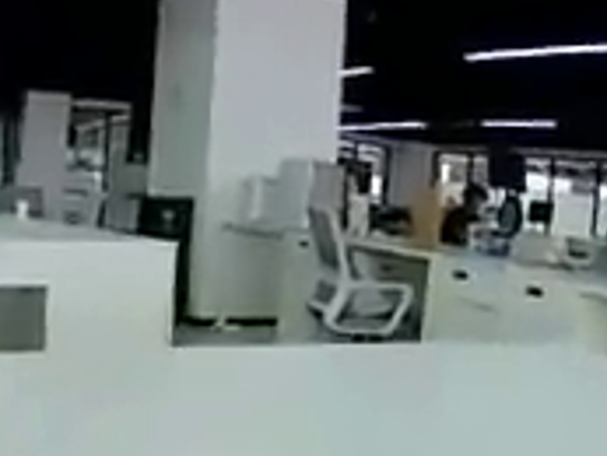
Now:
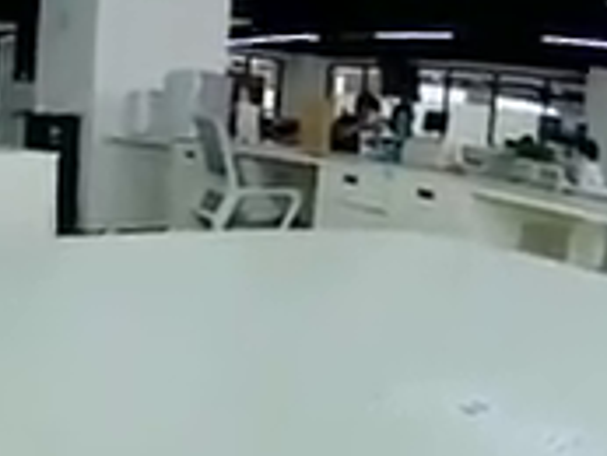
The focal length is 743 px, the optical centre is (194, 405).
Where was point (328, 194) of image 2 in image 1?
[438, 289]
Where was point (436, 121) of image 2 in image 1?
[542, 211]
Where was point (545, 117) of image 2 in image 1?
out of view
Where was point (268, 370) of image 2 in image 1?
out of view
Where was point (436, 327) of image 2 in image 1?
out of view
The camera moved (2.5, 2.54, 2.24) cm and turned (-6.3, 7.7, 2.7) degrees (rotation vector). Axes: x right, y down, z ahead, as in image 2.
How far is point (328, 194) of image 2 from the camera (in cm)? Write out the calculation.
Same point in image 1: (438, 289)
Lens distortion: too large to triangulate
Depth ≈ 295.9 cm
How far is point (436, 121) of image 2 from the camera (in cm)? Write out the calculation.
Same point in image 1: (542, 211)
Lens distortion: too large to triangulate
Depth ≈ 496.3 cm
